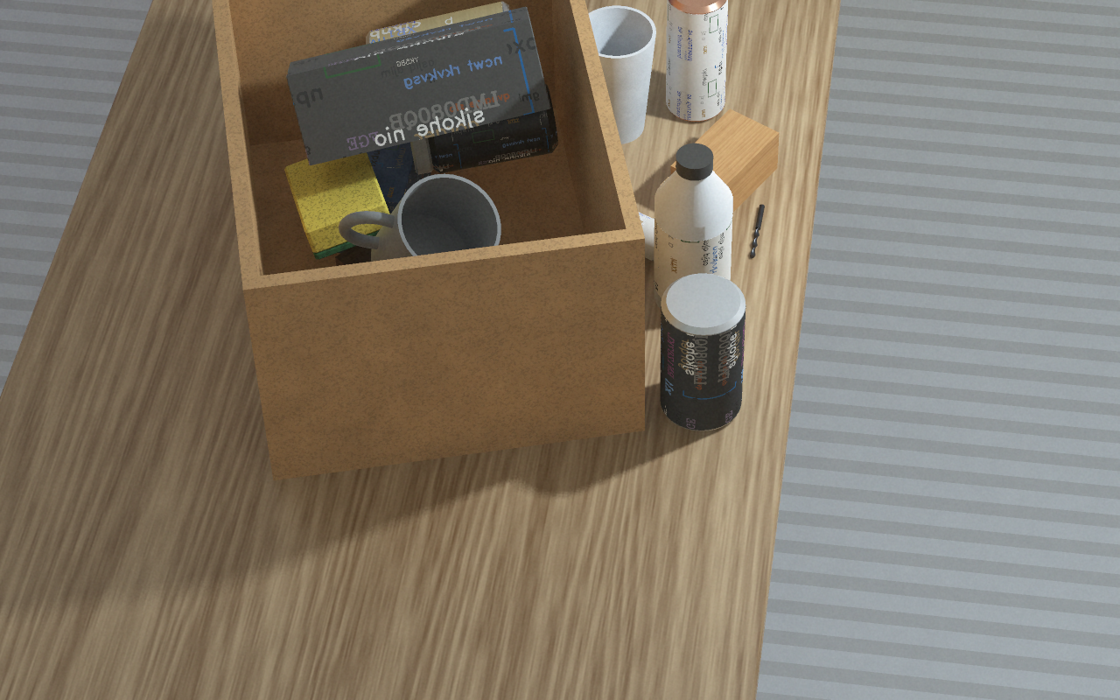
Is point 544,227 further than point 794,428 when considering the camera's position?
No

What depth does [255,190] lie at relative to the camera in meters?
2.355

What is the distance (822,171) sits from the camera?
136.79 inches

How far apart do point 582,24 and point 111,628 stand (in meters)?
0.608

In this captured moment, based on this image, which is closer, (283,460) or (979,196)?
(283,460)

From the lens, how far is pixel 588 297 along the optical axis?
2036 mm

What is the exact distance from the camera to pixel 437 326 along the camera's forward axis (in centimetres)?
203.4

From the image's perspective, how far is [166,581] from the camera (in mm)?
2070

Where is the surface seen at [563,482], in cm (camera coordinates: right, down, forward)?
(0.3, 10.5, 212.7)

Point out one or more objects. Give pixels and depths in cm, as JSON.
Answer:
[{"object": "cup", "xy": [626, 64], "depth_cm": 230.6}, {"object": "sponge", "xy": [334, 199], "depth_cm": 218.5}]

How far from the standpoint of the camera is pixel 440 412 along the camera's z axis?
2107mm

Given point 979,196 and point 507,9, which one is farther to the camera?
point 979,196

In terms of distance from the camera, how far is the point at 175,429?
7.133 feet

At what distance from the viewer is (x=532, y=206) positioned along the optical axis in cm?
233.4

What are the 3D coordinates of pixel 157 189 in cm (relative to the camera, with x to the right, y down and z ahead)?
(-35.5, -14.1, 236.2)

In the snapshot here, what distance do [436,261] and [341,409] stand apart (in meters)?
0.167

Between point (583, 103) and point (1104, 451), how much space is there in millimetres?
1188

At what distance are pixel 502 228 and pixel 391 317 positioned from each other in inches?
12.48
